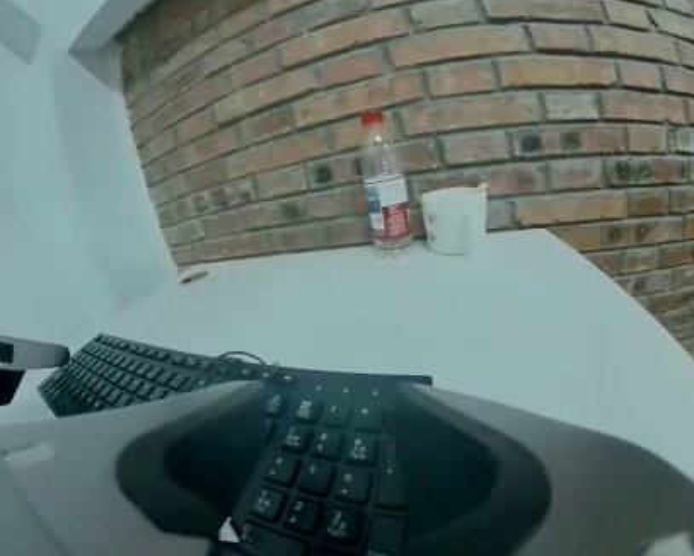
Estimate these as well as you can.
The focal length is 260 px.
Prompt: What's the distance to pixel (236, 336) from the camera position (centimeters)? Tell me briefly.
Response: Roughly 29cm.

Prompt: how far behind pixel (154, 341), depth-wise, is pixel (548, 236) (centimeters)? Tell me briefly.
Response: Around 6cm, I think.

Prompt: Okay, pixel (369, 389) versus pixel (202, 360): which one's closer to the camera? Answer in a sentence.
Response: Pretty sure it's pixel (369, 389).

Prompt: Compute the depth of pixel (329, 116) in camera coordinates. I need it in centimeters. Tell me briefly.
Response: Roughly 40cm.

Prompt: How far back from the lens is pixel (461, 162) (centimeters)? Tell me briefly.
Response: Close to 39cm.

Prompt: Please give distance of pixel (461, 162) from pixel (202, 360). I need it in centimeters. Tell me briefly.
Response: Around 45cm.

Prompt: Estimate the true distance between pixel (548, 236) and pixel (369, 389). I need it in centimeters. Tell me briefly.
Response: Roughly 40cm.

